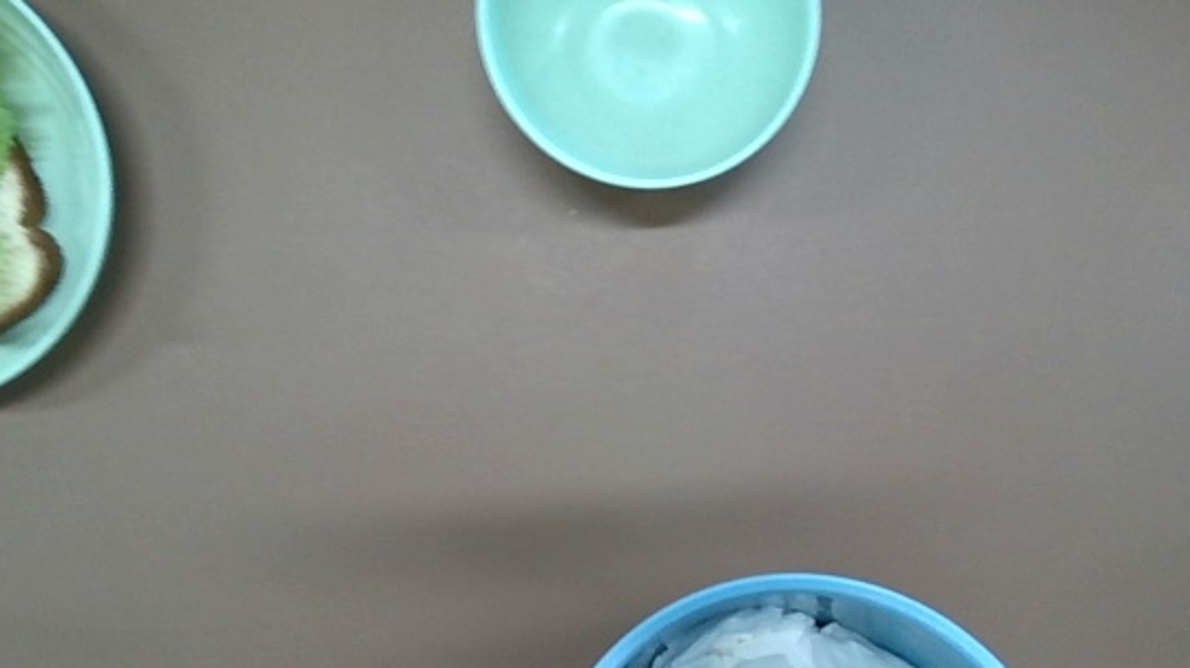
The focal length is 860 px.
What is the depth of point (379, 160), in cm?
38.9
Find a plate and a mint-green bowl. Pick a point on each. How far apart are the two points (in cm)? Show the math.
Plate: at (45, 89), depth ~ 37.5 cm
Mint-green bowl: at (649, 45), depth ~ 37.7 cm
Difference in the image plane ~ 26.8 cm
Depth difference = 37.7 - 37.5 = 0.2 cm
Straight-line distance = sqrt(difference in the image plane**2 + depth difference**2) = sqrt(26.8**2 + 0.2**2) = 26.8 cm
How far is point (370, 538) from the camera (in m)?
0.41
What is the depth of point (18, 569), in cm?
40.3
